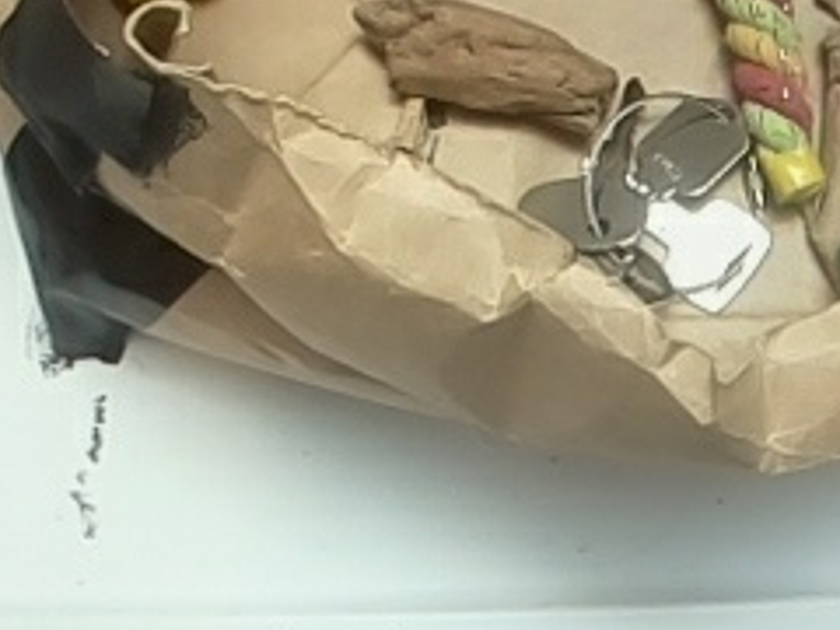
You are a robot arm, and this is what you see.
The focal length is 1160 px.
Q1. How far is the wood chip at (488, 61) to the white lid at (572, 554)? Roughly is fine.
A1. 12 cm.

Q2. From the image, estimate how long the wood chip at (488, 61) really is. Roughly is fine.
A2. 7 cm.

